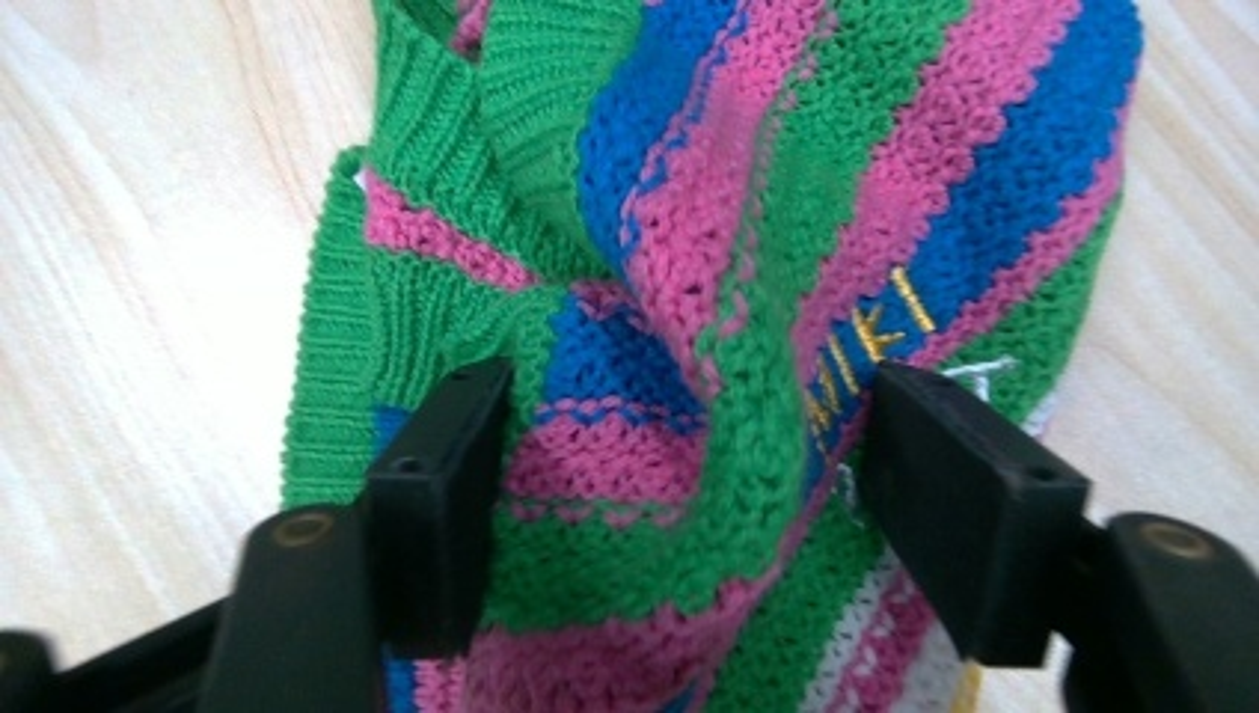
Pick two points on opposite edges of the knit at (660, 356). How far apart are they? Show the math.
Actual span ≈ 12.5 cm
Edges: (298, 356), (1064, 356)
Span in pixels = 1064 − 298 = 766 px
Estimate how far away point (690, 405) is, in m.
0.082
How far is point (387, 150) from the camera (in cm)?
9.7
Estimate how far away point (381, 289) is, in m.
0.096
